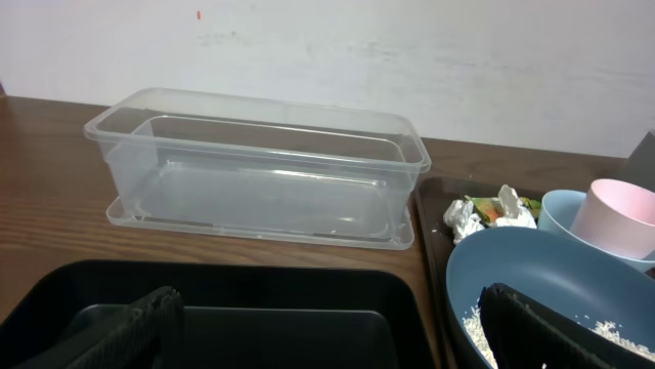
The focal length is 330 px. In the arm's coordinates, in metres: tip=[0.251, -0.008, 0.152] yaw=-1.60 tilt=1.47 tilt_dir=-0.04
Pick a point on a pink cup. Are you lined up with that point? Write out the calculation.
Pink cup: pixel (615, 218)
Where the gripper would land if lowered straight down: below the picture
Offset right in the picture ≈ 0.272 m
Offset up in the picture ≈ 0.177 m
Picture right, in the arm's axes = (cos(yaw), sin(yaw)) = (cos(-1.60), sin(-1.60)) = (-0.029, -1.000)
Picture up, in the arm's axes = (-sin(yaw), cos(yaw)) = (1.000, -0.029)
Move = offset right × picture right + offset up × picture up = 0.272 × (-0.029, -1.000) + 0.177 × (1.000, -0.029) = (0.169, -0.277) m
Goal = tip + move = (0.251, -0.008) + (0.169, -0.277) = (0.420, -0.285) m
Length of the move = √(0.169² + (-0.277)²) = 0.324 m
Lined up (within 0.02 m)? 0.324 ≥ 0.02, so no
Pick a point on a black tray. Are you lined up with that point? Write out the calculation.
Black tray: pixel (273, 317)
Where the gripper would land if lowered straight down: below the picture
Offset right in the picture ≈ -0.024 m
Offset up in the picture ≈ 0.109 m
Picture right, in the arm's axes = (cos(yaw), sin(yaw)) = (cos(-1.60), sin(-1.60)) = (-0.029, -1.000)
Picture up, in the arm's axes = (-sin(yaw), cos(yaw)) = (1.000, -0.029)
Move = offset right × picture right + offset up × picture up = -0.024 × (-0.029, -1.000) + 0.109 × (1.000, -0.029) = (0.110, 0.021) m
Goal = tip + move = (0.251, -0.008) + (0.110, 0.021) = (0.361, 0.013) m
Length of the move = √(0.110² + 0.021²) = 0.112 m
Lined up (within 0.02 m)? 0.112 ≥ 0.02, so no
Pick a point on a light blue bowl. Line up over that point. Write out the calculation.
Light blue bowl: pixel (563, 201)
Where the gripper would land if lowered straight down: below the picture
Offset right in the picture ≈ 0.302 m
Offset up in the picture ≈ 0.271 m
Picture right, in the arm's axes = (cos(yaw), sin(yaw)) = (cos(-1.60), sin(-1.60)) = (-0.029, -1.000)
Picture up, in the arm's axes = (-sin(yaw), cos(yaw)) = (1.000, -0.029)
Move = offset right × picture right + offset up × picture up = 0.302 × (-0.029, -1.000) + 0.271 × (1.000, -0.029) = (0.262, -0.310) m
Goal = tip + move = (0.251, -0.008) + (0.262, -0.310) = (0.513, -0.318) m
Length of the move = √(0.262² + (-0.310)²) = 0.406 m
Lined up already (within 0.02 m)? 0.406 ≥ 0.02, so no
